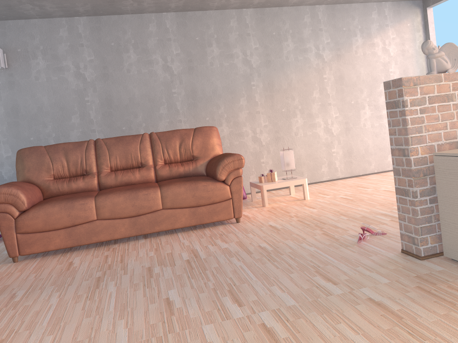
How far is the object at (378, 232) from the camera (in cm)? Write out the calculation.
Endpoints: (361, 226), (385, 234)
Physical span ≈ 18.7 cm
Span in the image = sqrt((385 - 361)^2 + (234 - 226)^2) = 25 px
Focal length ≈ 460 px
Depth = focal length * physical span / span in the image = 460 * 18.7 / 25 = 344.1 cm
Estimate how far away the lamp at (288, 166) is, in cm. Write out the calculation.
Endpoints: (286, 149), (289, 179)
Physical span ≈ 35.2 cm
Span in the image = sqrt((289 - 286)^2 + (179 - 149)^2) = 30 px
Depth = focal length * physical span / span in the image = 460 * 35.2 / 30 = 539.7 cm
